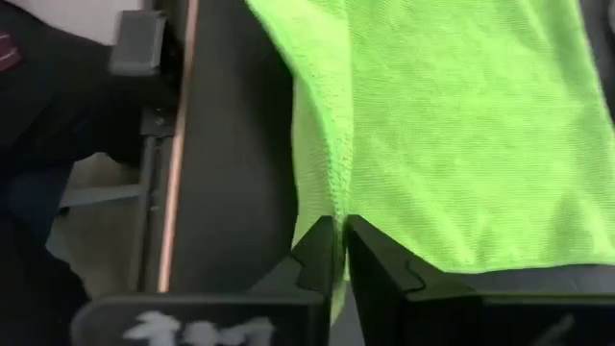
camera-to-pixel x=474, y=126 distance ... 247 mm
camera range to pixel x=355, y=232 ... 90 mm
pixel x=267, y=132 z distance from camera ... 229 mm
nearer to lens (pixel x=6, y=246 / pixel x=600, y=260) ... pixel x=600, y=260
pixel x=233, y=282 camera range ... 204 mm
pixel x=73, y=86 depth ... 498 mm
